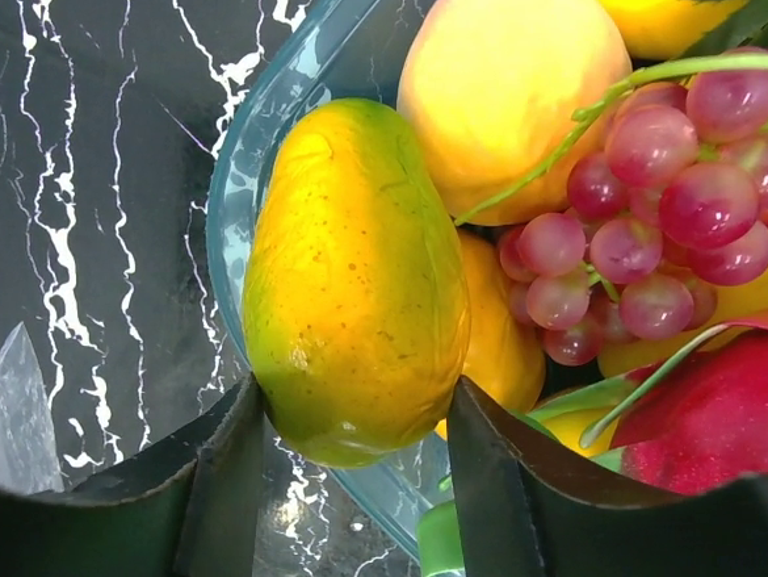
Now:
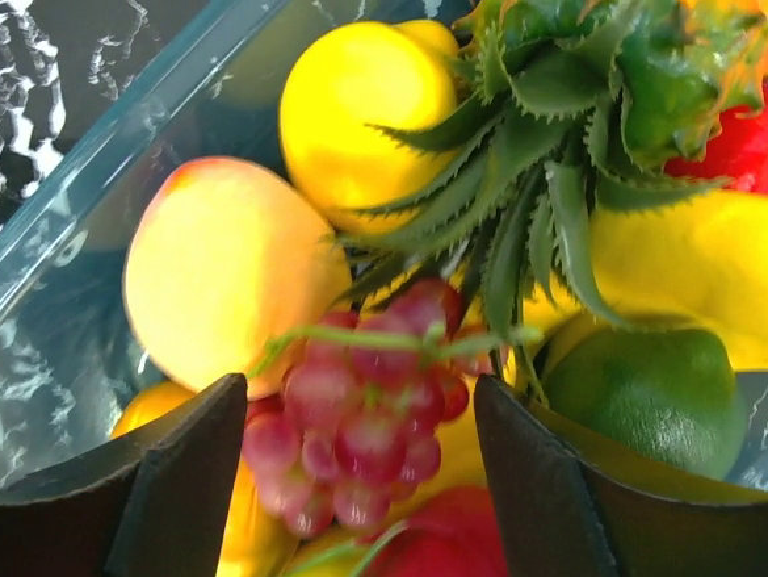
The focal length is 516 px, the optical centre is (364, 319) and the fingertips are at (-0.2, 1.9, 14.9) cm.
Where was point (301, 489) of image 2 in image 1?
[580, 297]
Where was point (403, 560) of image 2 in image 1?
[718, 362]
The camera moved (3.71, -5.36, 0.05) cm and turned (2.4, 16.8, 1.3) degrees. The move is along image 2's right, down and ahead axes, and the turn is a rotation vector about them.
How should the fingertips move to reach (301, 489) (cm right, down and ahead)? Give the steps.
Same point in image 1: (580, 297)
Lens distortion: small
Corrected for the turn = (580, 297) rotated by (-2.4, -16.8, -1.3) degrees = (417, 317)
Disparity in y = 317 − 489 = -172 px
Pixels from centre = 317 − 319 = -2 px
Depth = (focal length × move down − pixels from centre × move ahead) / disparity = (516 × (-5.36) − (-2) × 0.05) / (-172) = (-2765.76 − (-0.1)) / (-172) = -2765.66 / (-172) = 16.1 cm
Right of the camera = (x − centre x) × depth / focal length = (301 − 364) × 16.1 / 516 = -2.0 cm
Down from the camera = (y − centre y) × depth / focal length = (489 − 319) × 16.1 / 516 = 5.3 cm
Offset = (right, down, depth) − fingertips = (-2.0, 5.3, 16.1) − (-0.2, 1.9, 14.9) = (-1.8, 3.4, 1.2) cm
If I closed now, would that point be between the fingertips? no
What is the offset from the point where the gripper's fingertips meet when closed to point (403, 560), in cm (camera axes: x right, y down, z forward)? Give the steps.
Same point in image 1: (718, 362)
Lens distortion: small
Corrected for the turn = (718, 362) rotated by (-2.4, -16.8, -1.3) degrees = (530, 371)
Disparity in y = 371 − 560 = -189 px
Pixels from centre = 371 − 319 = 52 px
Depth = (focal length × move down − pixels from centre × move ahead) / disparity = (516 × (-5.36) − 52 × 0.05) / (-189) = (-2765.76 − 2.6) / (-189) = -2768.36 / (-189) = 14.6 cm
Right of the camera = (x − centre x) × depth / focal length = (403 − 364) × 14.6 / 516 = 1.1 cm
Down from the camera = (y − centre y) × depth / focal length = (560 − 319) × 14.6 / 516 = 6.8 cm
Offset = (right, down, depth) − fingertips = (1.1, 6.8, 14.6) − (-0.2, 1.9, 14.9) = (1.3, 4.9, -0.3) cm
If I closed now, would that point be between the fingertips? no
